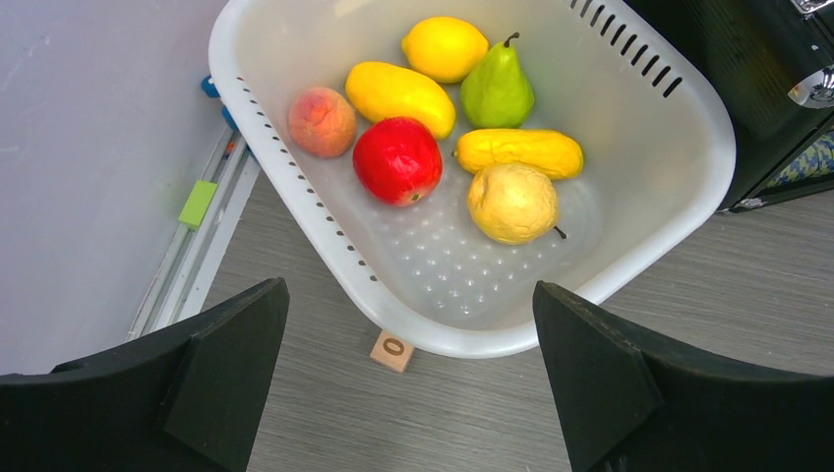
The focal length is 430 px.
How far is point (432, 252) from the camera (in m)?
0.405
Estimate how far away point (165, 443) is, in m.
0.078
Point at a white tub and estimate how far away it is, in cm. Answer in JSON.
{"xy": [439, 284], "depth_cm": 39.4}
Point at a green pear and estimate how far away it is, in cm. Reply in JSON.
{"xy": [496, 90], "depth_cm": 39.4}
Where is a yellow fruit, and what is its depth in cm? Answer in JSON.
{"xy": [389, 90], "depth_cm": 40.7}
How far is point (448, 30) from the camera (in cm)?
42.2
